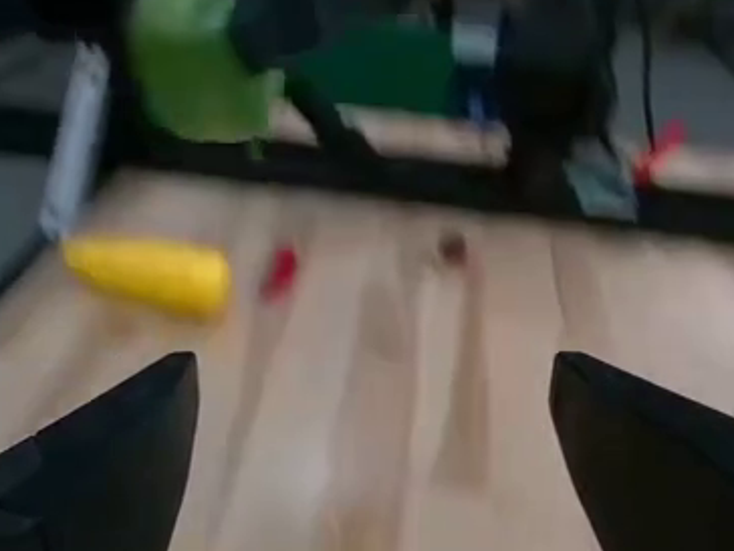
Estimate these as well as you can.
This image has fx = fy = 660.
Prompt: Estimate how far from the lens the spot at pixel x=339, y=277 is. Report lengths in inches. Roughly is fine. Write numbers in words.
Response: Nineteen inches.

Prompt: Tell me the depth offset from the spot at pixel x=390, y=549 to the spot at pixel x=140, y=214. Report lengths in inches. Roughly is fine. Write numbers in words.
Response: Eight inches.

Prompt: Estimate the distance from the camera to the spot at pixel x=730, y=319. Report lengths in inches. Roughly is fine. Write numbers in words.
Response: Nineteen inches.

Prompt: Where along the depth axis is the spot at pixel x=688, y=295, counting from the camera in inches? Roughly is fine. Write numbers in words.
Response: Twenty inches.

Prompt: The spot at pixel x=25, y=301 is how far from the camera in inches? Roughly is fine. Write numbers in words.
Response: Seventeen inches.

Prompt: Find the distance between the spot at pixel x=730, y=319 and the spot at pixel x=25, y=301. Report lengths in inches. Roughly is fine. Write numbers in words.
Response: Nineteen inches.

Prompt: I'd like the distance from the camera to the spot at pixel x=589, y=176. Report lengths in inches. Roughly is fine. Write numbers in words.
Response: Twenty-two inches.

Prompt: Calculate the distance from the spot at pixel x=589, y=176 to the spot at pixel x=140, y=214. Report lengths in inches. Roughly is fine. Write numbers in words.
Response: Fifteen inches.

